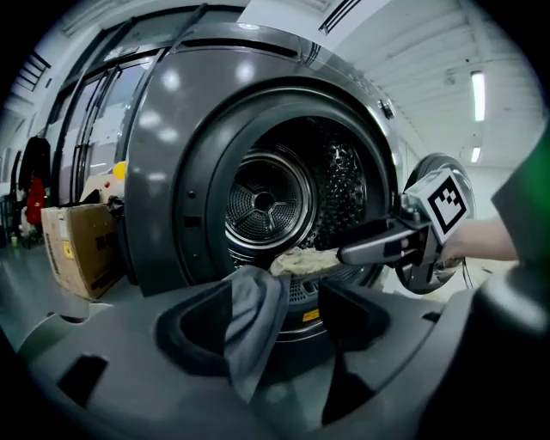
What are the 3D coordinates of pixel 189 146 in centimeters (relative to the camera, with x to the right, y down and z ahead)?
(-8.8, -7.2, 10.7)

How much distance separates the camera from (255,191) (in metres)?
0.614

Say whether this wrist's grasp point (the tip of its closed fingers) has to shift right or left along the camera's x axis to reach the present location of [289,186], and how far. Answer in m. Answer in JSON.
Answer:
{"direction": "right", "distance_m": 0.062}

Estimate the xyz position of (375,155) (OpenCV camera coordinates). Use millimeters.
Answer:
(224, -141, 231)

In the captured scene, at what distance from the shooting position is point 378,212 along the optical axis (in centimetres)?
29.1

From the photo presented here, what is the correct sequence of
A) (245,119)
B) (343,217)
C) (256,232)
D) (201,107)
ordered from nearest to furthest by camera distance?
(201,107) → (245,119) → (343,217) → (256,232)

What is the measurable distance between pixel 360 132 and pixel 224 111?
25.1cm

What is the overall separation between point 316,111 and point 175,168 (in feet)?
0.688

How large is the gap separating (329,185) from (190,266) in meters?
0.621

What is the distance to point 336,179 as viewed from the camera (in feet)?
1.748

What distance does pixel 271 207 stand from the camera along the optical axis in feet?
2.145

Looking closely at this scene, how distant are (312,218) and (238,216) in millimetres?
397

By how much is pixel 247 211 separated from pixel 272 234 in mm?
176

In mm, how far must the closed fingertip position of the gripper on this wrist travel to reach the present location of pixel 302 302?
163

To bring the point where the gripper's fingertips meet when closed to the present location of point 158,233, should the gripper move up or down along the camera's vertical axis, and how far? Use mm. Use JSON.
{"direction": "up", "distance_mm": 37}

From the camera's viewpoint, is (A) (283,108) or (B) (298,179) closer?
(A) (283,108)

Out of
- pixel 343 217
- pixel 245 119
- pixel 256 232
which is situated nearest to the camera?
pixel 245 119

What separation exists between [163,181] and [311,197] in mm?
669

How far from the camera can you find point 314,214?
706 millimetres

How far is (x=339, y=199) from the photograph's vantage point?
553mm

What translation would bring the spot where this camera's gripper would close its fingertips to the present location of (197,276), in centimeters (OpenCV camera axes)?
(-10.2, 1.7, 2.3)

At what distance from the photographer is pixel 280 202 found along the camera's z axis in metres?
0.665

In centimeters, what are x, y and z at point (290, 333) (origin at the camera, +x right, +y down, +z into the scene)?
(2.9, 22.6, 20.0)

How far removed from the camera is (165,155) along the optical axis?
0.324 feet

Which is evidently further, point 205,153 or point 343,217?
point 343,217

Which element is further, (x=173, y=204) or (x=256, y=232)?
(x=256, y=232)

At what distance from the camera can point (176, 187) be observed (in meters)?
0.111
